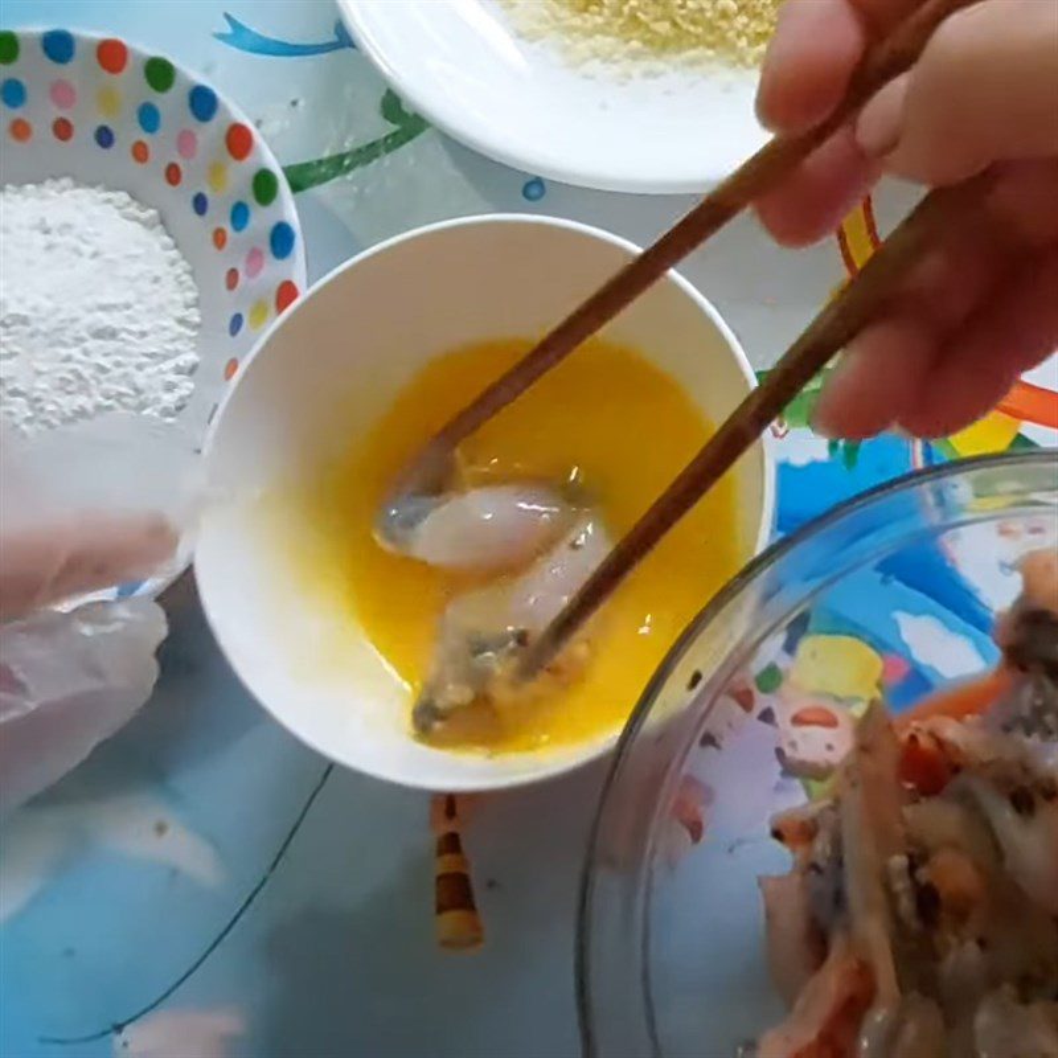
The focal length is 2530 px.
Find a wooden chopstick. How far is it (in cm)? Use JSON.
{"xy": [769, 400], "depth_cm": 49.7}
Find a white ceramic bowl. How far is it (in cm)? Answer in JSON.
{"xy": [323, 422], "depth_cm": 61.4}
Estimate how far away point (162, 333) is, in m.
0.646
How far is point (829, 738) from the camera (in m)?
0.581
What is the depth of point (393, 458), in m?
0.625
